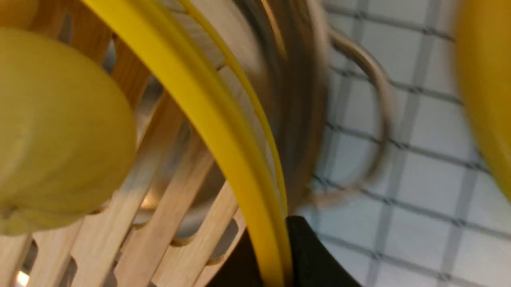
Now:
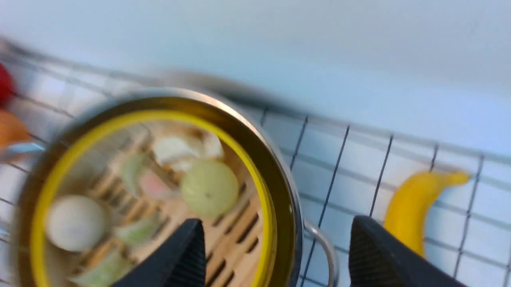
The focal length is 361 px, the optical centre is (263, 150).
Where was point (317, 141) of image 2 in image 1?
out of view
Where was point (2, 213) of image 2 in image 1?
out of view
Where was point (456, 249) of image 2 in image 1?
out of view
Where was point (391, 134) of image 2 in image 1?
out of view
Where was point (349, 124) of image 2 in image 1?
out of view
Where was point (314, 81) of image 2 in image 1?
out of view
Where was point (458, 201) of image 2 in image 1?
out of view
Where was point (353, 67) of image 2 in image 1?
out of view
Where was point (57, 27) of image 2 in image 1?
out of view
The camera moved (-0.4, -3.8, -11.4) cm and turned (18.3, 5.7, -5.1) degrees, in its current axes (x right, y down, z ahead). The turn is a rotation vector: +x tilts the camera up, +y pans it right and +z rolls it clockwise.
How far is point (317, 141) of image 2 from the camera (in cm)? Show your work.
Match in image 1: out of view, so can't triangulate
Estimated depth ≈ 40.6 cm
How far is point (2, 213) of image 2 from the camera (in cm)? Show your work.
Match in image 1: out of view, so can't triangulate
Estimated depth ≈ 44.0 cm
